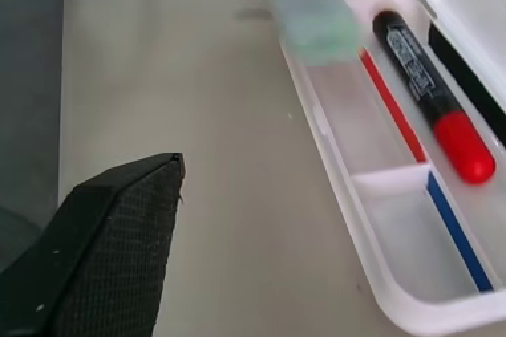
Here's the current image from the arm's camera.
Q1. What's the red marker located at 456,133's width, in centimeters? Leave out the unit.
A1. 1.7

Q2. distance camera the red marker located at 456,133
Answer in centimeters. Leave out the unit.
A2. 24.2

